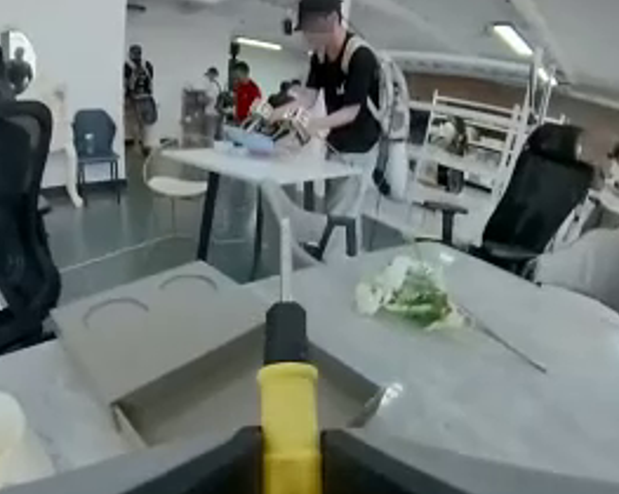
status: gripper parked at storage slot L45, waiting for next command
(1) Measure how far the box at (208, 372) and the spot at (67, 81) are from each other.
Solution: approx 11.5 feet
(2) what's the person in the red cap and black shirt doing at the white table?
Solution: the cap is actually black, not red, and they're handling some things on the table.
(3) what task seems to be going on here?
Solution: maybe putting a flower in a box
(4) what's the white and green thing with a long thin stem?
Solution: it looks like a white flower with some green leaves.
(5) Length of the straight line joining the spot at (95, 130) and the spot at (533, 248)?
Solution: The distance is about 11.5 feet.
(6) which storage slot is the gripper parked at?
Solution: it's parked at slot L45.
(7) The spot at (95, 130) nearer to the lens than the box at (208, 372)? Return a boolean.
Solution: False
